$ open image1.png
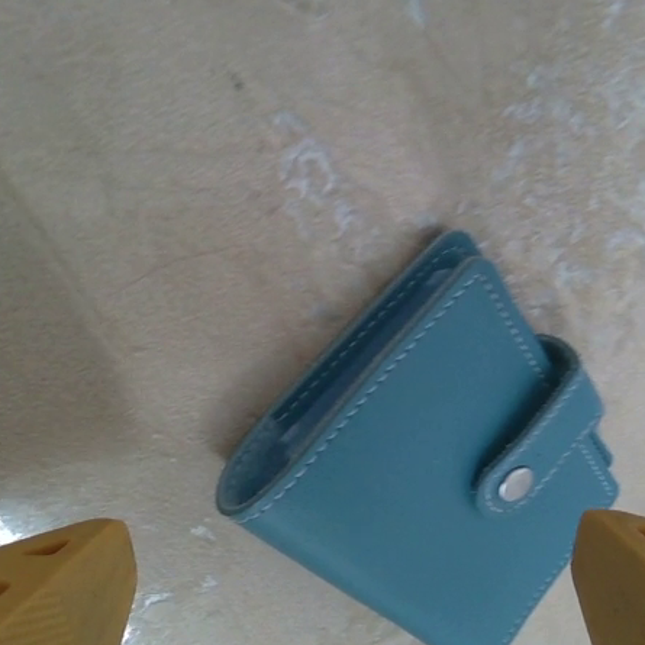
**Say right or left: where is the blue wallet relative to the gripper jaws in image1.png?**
right

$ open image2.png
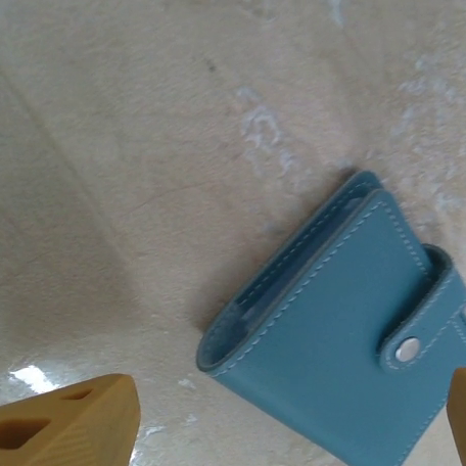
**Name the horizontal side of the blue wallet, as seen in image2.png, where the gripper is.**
left

